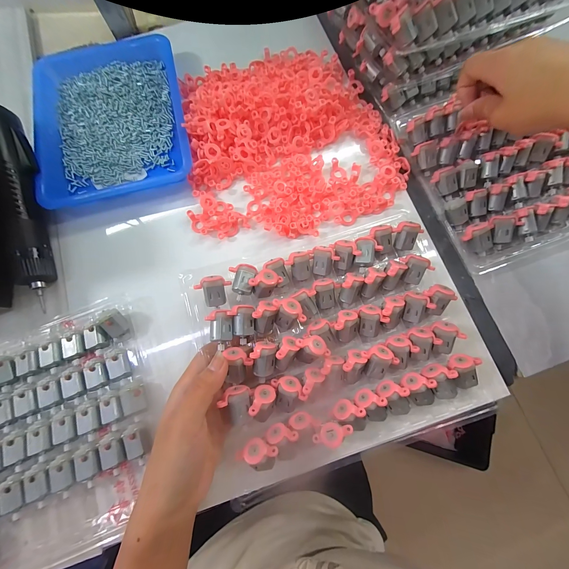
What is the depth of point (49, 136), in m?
0.287
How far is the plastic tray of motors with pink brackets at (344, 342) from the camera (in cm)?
23.0
